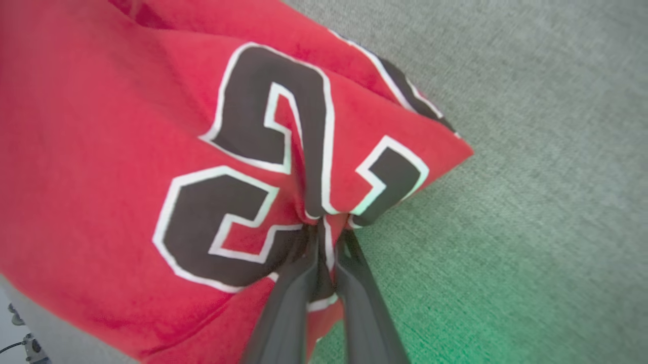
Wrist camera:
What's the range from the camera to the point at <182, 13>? 4.1 inches.
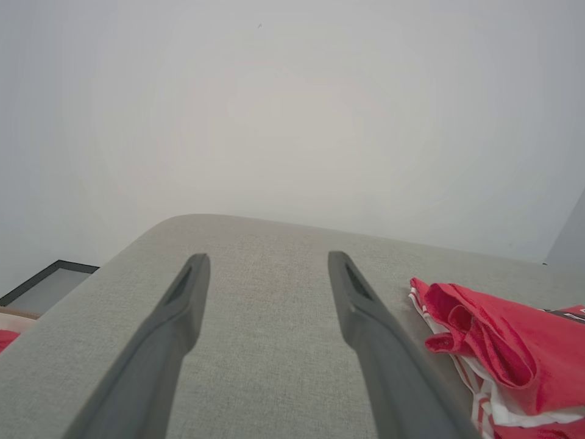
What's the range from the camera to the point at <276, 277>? 15.0 inches.
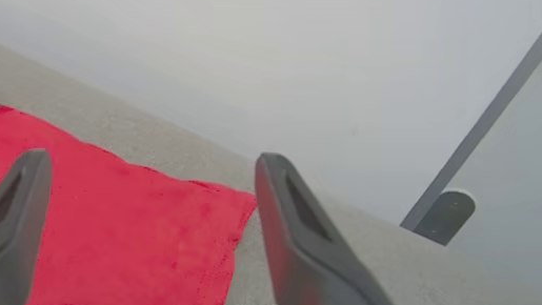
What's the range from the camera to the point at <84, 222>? 12.6 inches.
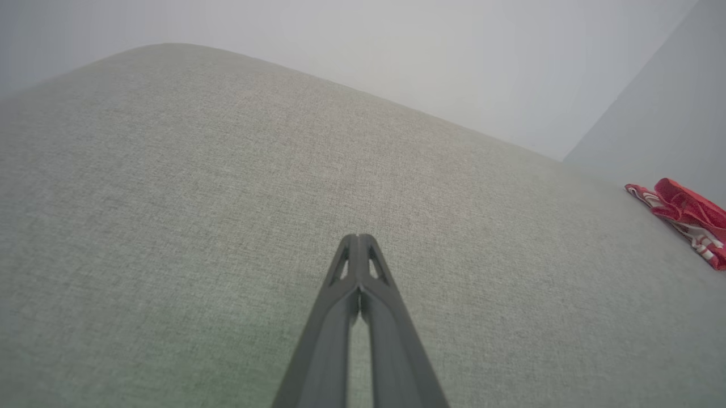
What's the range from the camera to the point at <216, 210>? 7.1 inches.
